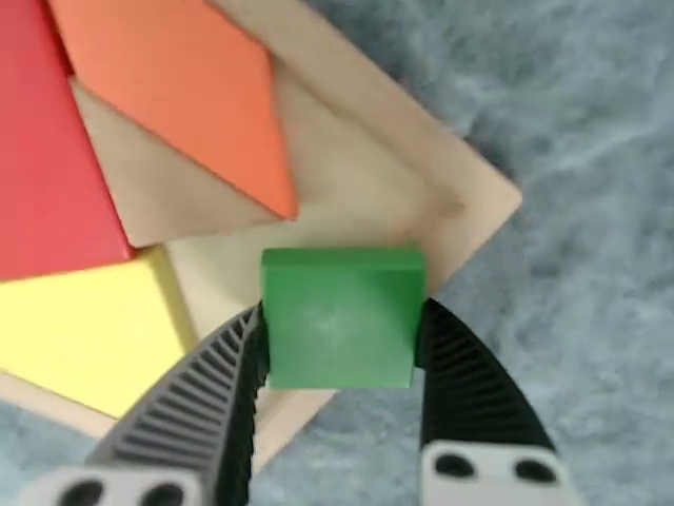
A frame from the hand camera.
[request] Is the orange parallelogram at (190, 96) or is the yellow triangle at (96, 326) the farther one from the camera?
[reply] yellow triangle
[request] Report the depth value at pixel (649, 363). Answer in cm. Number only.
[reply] 14.6
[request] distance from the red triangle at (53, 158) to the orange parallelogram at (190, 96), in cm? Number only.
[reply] 3.3
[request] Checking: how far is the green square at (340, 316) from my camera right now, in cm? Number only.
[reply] 11.3
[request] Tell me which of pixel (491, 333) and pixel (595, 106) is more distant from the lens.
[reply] pixel (491, 333)
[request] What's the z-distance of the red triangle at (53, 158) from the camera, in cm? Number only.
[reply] 10.2
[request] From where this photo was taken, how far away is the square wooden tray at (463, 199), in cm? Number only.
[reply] 11.1
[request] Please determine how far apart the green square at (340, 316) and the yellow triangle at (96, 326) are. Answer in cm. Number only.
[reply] 6.4
